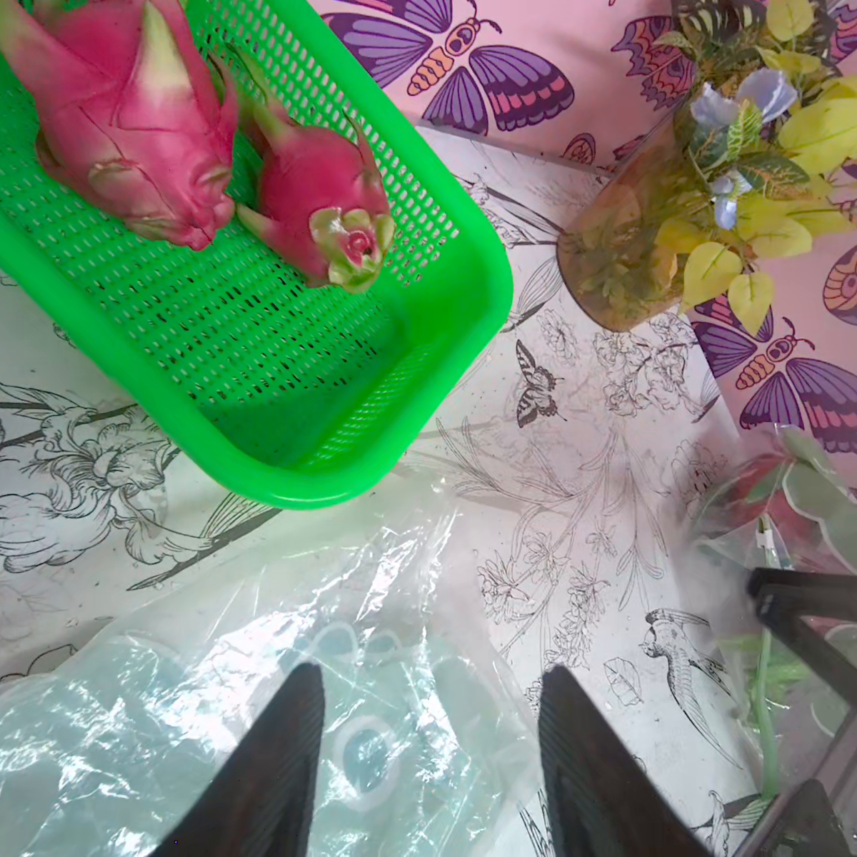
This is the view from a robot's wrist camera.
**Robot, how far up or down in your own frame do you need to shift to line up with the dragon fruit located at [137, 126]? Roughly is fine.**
10 centimetres up

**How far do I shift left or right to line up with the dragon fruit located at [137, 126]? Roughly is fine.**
16 centimetres to the left

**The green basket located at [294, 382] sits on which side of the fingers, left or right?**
left

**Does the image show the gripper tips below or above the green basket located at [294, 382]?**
below

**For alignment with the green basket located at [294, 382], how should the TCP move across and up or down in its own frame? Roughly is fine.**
10 centimetres to the left, then 4 centimetres down

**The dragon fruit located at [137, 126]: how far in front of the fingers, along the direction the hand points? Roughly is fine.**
~23 centimetres

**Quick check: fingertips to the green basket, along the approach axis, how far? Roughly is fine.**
~26 centimetres

